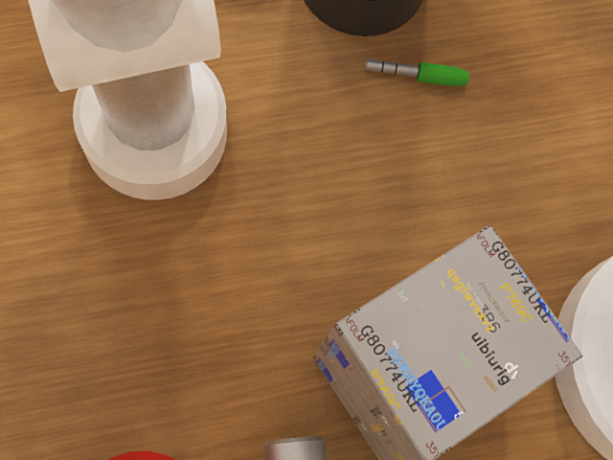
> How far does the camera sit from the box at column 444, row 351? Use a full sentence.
The depth of the box at column 444, row 351 is 357 mm.
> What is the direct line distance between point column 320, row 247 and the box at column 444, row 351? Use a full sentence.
Between point column 320, row 247 and the box at column 444, row 351, the distance is 137 mm.
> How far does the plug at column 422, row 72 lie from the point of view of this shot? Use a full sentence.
Measured from the camera, the plug at column 422, row 72 is 499 mm away.
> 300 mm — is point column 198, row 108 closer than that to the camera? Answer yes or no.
no
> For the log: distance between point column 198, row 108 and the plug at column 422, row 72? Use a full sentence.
The distance from point column 198, row 108 to the plug at column 422, row 72 is 128 mm.
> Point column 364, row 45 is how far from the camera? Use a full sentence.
The z-distance from the camera to point column 364, row 45 is 512 mm.
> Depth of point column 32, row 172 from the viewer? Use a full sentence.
The distance between the lens and point column 32, row 172 is 479 mm.
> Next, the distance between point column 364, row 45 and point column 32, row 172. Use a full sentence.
distance from point column 364, row 45 to point column 32, row 172 is roughly 195 mm
